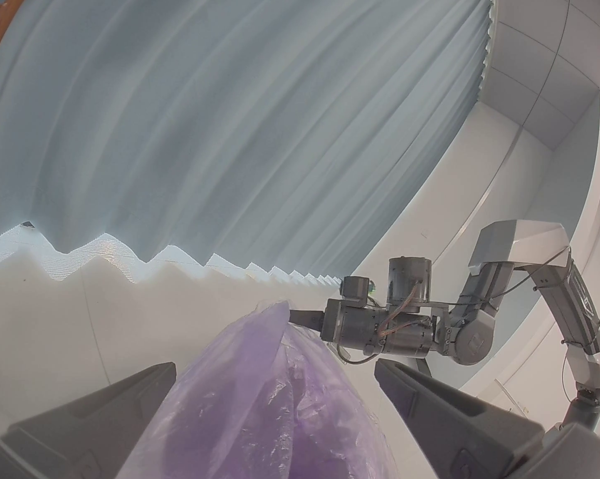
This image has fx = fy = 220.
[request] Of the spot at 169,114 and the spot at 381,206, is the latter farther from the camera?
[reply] yes
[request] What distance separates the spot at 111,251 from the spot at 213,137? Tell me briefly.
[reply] About 38.4cm apart.
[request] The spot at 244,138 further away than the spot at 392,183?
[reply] no
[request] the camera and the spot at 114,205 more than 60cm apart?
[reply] no
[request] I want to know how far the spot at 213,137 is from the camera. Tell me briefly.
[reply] Depth: 43.4cm.
